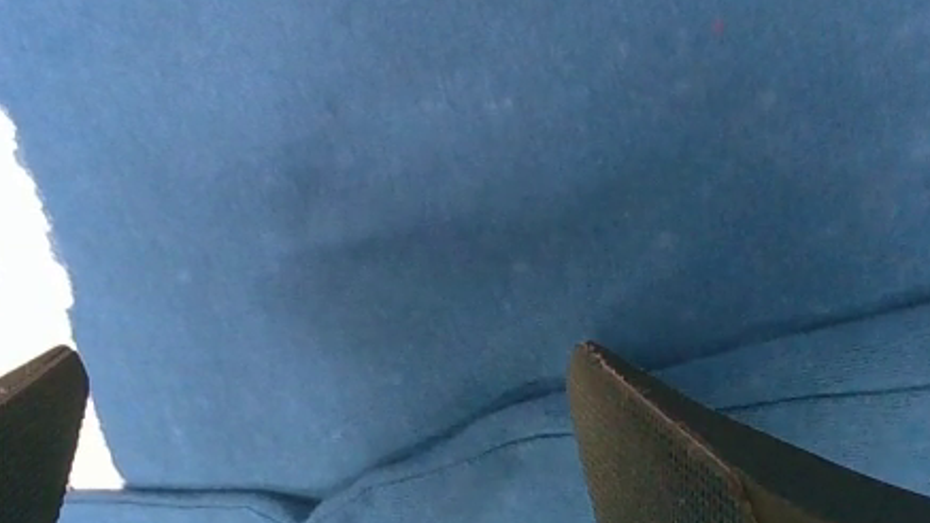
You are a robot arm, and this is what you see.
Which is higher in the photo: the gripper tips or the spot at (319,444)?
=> the gripper tips
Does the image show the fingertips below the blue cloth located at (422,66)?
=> yes
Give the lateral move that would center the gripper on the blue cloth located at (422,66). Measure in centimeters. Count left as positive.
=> -1.9
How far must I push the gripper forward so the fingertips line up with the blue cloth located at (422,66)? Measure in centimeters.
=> 4.2
